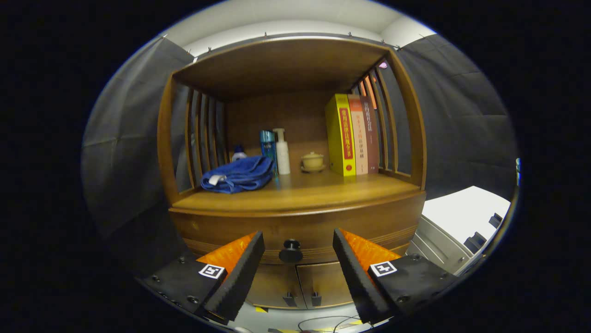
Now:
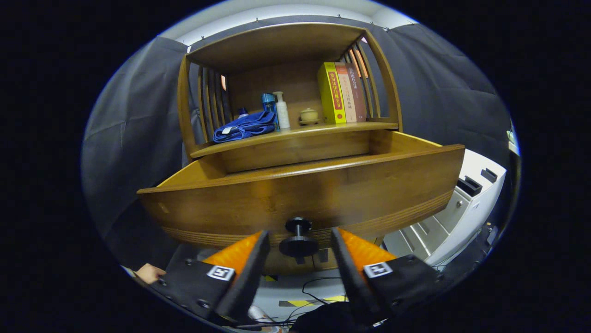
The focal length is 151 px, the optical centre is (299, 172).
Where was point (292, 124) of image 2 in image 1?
[293, 170]
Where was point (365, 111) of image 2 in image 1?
[378, 160]
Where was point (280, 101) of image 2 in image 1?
[281, 140]
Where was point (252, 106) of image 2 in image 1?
[250, 143]
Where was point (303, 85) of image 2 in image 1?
[308, 121]
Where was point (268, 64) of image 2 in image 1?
[270, 92]
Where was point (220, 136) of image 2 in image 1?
[207, 185]
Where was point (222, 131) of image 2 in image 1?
[209, 180]
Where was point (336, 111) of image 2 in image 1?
[345, 161]
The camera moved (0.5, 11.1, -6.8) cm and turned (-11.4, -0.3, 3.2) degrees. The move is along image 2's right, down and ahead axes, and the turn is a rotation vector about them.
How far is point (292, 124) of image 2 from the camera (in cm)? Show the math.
Same point in image 1: (293, 170)
Lens distortion: too large to triangulate
Depth ≈ 66.0 cm
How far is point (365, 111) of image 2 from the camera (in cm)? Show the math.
Same point in image 1: (378, 160)
Lens distortion: too large to triangulate
Depth ≈ 47.4 cm
